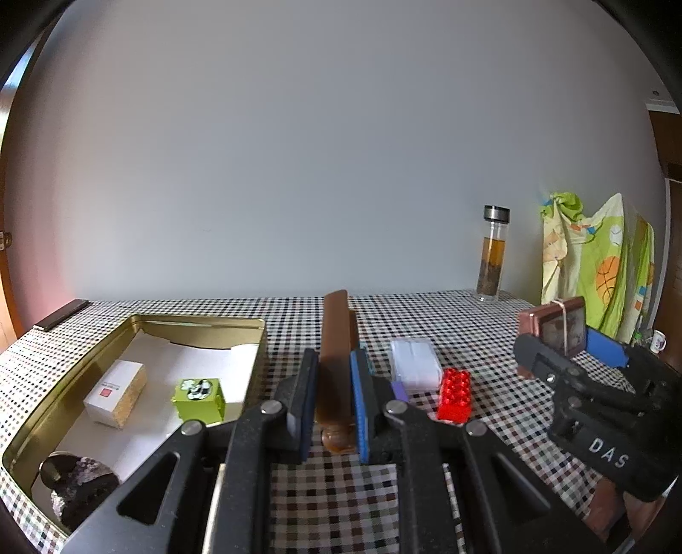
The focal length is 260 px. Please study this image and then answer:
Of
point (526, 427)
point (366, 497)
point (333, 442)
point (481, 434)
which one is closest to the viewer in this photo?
point (481, 434)

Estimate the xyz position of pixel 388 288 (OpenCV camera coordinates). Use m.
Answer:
(0.118, -0.005, 0.547)

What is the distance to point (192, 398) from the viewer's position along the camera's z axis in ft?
0.578

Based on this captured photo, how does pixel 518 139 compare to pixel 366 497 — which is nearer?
pixel 366 497

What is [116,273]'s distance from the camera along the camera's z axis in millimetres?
438

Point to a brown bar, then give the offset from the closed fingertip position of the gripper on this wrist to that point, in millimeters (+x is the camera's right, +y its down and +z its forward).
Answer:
[336,362], offset (1, -1, -10)

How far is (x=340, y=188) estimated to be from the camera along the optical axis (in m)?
0.468

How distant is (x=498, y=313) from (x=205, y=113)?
70.8 centimetres

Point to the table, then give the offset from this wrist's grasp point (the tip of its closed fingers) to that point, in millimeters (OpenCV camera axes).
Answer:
[350,490], offset (12, 106, 14)

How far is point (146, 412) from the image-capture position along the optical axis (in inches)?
7.10

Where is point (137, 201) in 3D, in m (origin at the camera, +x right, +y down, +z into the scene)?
(-0.407, -0.187, 0.406)

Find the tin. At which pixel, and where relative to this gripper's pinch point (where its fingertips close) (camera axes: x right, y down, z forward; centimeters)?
[205, 326], offset (-15.7, 0.9, 16.0)

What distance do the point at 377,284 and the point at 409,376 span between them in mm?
306

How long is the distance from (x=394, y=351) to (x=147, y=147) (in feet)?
1.928

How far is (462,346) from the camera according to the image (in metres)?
0.339

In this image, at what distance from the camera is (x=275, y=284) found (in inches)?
19.97

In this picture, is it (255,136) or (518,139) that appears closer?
(255,136)

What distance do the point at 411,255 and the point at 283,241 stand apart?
26.7cm

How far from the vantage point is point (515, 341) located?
0.124 metres

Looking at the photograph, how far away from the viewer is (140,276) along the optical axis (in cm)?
45.3
